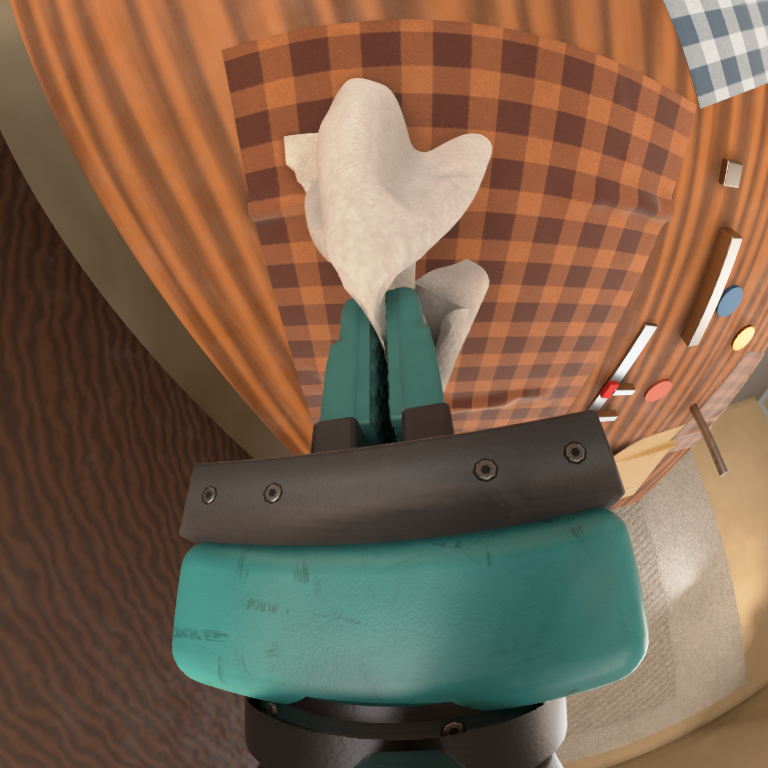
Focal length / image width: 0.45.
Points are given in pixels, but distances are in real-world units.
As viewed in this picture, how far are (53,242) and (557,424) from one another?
0.537 m

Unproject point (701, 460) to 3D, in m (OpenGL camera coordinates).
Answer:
(2.445, -0.589, -1.856)

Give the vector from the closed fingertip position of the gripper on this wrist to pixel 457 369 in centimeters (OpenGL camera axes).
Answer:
(8.8, -0.2, -29.1)

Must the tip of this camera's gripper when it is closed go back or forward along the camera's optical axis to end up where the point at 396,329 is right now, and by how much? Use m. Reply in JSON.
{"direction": "back", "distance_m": 0.029}

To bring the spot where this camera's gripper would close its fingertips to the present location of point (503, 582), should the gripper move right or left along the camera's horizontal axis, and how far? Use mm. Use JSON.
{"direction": "right", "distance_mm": 17}

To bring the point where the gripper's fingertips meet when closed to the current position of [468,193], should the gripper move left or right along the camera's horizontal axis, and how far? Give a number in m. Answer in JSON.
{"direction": "right", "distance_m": 0.035}

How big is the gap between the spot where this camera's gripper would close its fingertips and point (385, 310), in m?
0.017

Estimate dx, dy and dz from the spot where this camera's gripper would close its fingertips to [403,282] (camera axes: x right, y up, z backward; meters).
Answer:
(0.007, 0.029, -0.033)

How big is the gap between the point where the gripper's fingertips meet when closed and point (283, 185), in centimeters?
19.8

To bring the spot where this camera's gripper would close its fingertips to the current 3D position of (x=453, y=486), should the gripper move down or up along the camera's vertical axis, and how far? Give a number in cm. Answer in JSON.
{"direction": "down", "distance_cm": 3.9}

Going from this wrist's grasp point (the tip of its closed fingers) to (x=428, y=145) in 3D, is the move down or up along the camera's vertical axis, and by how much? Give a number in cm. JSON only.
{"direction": "up", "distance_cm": 16.1}

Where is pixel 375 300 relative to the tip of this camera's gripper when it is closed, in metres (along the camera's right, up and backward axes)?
(-0.005, 0.004, 0.032)

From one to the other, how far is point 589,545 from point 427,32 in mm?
285

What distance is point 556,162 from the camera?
0.732ft

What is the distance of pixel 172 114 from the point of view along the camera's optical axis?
179 mm

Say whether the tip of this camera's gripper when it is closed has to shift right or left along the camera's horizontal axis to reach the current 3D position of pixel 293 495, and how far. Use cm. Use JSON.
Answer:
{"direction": "left", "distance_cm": 2.1}

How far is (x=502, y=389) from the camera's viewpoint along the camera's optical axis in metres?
0.454

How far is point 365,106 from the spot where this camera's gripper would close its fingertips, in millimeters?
115

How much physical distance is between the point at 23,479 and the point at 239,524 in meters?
0.392

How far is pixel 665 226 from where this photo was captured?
25.3 centimetres
